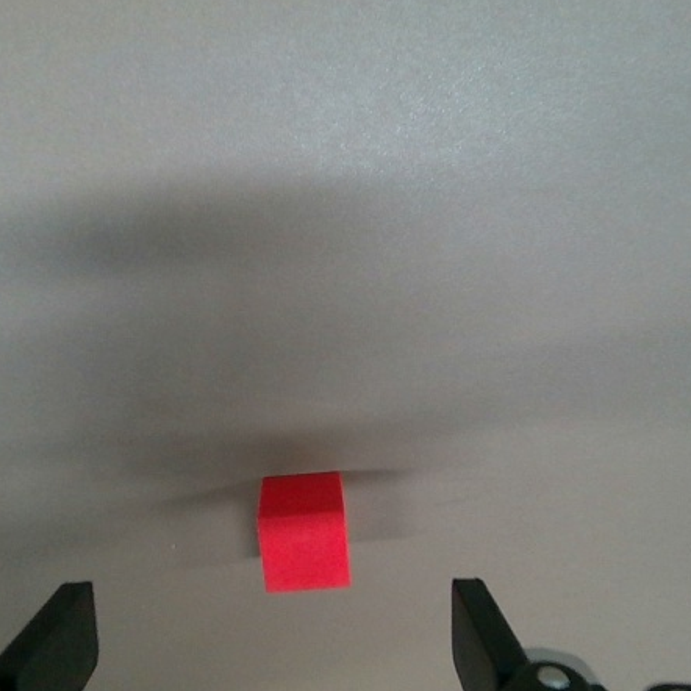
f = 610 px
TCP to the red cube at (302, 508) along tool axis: 8 centimetres
